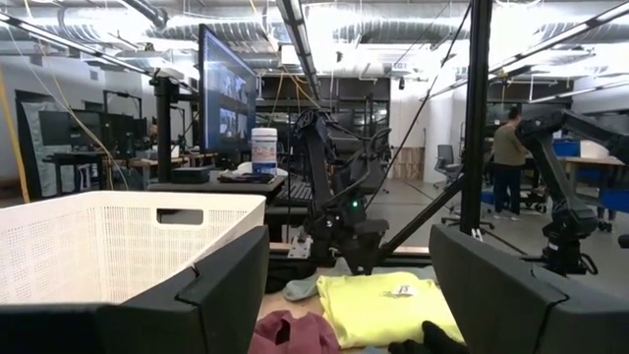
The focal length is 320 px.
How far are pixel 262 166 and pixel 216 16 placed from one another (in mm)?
4113

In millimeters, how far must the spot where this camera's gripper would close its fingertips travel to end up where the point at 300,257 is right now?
711

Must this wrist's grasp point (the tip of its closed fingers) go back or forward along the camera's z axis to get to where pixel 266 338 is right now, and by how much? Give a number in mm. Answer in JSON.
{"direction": "forward", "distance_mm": 344}

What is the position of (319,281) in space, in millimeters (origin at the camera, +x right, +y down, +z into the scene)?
(5, 200, 626)

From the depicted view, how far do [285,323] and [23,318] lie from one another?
471mm

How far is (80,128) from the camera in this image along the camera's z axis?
12.557 ft

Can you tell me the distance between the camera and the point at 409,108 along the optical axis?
19.358 feet

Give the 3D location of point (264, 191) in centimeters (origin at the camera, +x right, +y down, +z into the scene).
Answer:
(-18.6, 3.9, 113.4)

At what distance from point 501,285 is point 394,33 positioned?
4887 millimetres

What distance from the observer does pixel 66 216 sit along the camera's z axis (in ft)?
1.524

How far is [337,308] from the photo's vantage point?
1.751 feet

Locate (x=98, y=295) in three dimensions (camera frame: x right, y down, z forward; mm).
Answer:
(-358, 189, 516)

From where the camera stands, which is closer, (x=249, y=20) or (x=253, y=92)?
(x=253, y=92)

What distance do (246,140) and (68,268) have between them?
43.82 inches

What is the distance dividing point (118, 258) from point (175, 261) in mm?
97

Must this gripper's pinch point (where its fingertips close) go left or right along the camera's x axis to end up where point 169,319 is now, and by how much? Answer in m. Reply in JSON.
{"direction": "left", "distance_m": 0.034}

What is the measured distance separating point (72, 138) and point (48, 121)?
0.277 metres

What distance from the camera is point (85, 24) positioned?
4.325 metres

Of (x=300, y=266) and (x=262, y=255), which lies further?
(x=300, y=266)

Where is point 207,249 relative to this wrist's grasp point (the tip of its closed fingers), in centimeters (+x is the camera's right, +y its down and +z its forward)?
(-9.8, 3.6, 14.5)

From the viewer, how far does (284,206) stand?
1.160 m

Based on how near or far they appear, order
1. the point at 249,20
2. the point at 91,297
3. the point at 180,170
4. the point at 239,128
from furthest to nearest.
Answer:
the point at 249,20
the point at 239,128
the point at 180,170
the point at 91,297

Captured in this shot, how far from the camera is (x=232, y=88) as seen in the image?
131.8 centimetres

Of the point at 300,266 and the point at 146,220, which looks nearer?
the point at 146,220

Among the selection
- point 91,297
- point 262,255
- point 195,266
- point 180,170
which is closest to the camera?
point 195,266

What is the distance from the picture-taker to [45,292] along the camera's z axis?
0.428 meters

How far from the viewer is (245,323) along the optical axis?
8.3cm
